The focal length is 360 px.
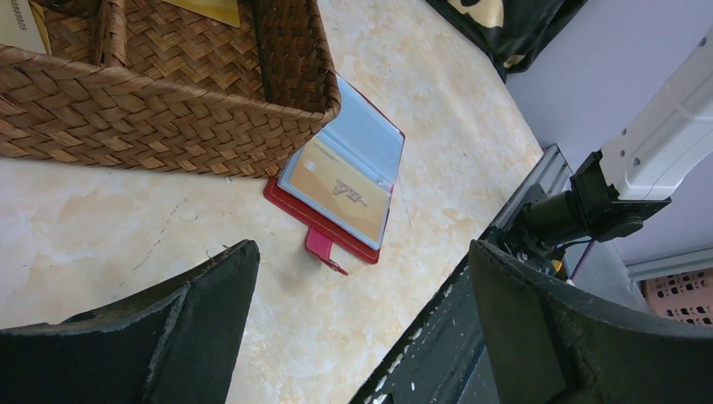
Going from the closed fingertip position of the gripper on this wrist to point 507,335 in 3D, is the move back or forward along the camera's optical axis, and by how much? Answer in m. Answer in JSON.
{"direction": "back", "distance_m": 0.039}

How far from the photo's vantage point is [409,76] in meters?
0.442

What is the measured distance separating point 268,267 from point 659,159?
346 millimetres

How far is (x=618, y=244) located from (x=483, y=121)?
1.459 feet

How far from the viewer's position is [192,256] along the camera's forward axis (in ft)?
0.666

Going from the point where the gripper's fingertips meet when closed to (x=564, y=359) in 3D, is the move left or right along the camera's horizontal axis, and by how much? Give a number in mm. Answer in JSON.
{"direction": "right", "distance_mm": 45}

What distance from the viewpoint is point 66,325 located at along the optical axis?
65 millimetres

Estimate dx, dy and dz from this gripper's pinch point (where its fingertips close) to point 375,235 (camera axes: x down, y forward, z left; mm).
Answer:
(7, 139, -10)

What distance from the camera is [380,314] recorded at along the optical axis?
0.276 metres

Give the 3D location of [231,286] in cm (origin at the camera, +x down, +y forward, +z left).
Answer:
(2.8, 11.9, 4.3)

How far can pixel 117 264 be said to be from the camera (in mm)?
178

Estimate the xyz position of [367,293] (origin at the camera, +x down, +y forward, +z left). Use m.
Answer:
(0.069, 0.275, -0.004)

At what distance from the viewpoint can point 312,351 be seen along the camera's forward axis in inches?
9.02

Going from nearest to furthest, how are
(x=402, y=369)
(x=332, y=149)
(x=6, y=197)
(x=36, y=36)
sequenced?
(x=6, y=197) → (x=36, y=36) → (x=402, y=369) → (x=332, y=149)

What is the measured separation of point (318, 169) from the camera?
0.276m

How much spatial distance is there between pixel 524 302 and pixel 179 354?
0.089 meters

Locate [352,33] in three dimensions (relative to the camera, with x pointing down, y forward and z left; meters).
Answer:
(-0.184, 0.396, 0.011)

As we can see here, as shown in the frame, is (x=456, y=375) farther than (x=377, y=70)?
No

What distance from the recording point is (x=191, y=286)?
3.73 inches

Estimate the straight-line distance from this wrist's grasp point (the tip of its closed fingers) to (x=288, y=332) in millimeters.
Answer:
106

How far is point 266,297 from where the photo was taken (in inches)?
8.75

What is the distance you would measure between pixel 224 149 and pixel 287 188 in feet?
0.196

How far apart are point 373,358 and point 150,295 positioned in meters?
0.199

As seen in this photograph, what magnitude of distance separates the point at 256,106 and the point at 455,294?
25.6cm

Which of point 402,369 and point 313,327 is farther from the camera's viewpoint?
point 402,369

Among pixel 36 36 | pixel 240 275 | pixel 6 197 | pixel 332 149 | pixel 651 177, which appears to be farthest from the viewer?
pixel 651 177

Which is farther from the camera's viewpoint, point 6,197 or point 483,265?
point 6,197
